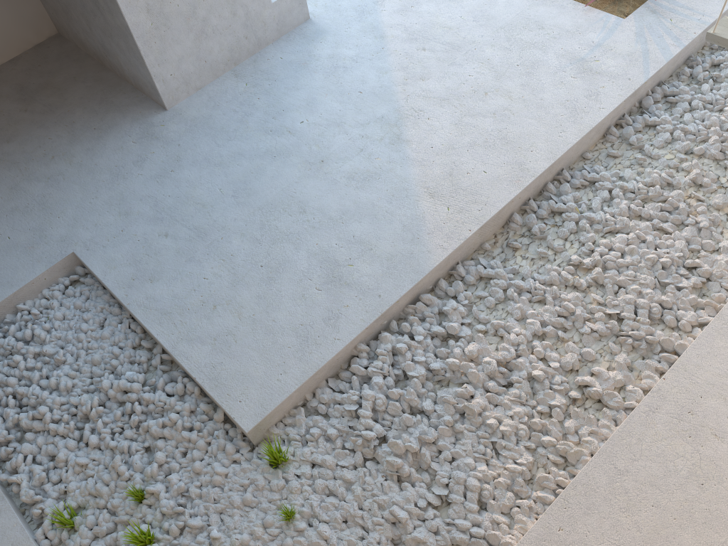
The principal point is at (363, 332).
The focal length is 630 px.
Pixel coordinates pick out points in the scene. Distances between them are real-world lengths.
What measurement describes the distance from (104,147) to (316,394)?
5.57 feet

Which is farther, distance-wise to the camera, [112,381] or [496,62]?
[496,62]

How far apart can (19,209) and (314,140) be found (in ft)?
4.41

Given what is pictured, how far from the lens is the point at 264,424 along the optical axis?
209cm

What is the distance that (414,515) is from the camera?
191 cm

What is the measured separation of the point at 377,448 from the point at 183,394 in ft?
2.43

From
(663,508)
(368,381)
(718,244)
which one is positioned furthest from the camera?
(718,244)

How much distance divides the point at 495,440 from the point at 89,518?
4.37ft

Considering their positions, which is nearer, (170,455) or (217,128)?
(170,455)

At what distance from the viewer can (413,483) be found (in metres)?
1.98

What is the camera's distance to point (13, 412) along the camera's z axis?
2.27m

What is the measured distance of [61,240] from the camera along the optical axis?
8.66ft

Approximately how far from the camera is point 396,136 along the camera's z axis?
108 inches

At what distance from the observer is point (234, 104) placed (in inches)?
118

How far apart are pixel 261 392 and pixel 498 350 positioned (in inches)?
32.9

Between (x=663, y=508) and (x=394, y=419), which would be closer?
(x=663, y=508)

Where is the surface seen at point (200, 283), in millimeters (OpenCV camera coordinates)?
(-631, -189, 2416)

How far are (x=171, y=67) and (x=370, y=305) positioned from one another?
1614mm

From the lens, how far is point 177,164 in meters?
2.81

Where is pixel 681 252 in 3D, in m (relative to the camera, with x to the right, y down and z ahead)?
(1.17, -0.29, 2.32)

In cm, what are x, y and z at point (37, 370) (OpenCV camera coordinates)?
(-124, 15, 239)

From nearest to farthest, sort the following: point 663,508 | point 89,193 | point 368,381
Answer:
point 663,508 < point 368,381 < point 89,193

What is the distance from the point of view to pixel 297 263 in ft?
7.90
